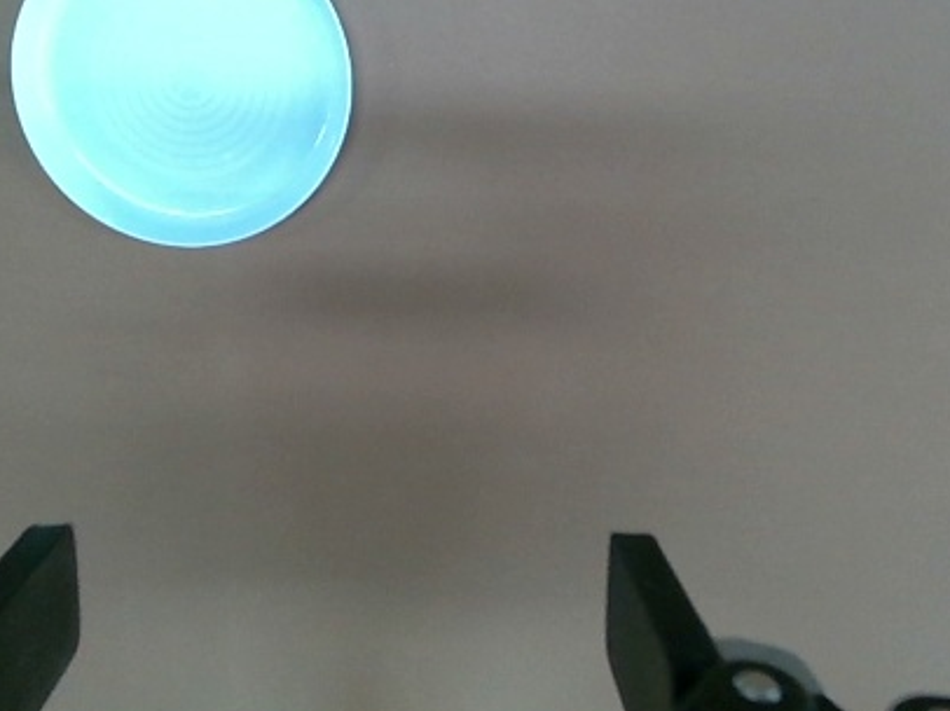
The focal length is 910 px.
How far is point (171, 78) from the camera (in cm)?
50.9
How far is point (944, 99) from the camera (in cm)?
52.1
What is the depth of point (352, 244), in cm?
53.7
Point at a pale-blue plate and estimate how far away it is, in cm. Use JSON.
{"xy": [179, 57], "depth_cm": 50.6}
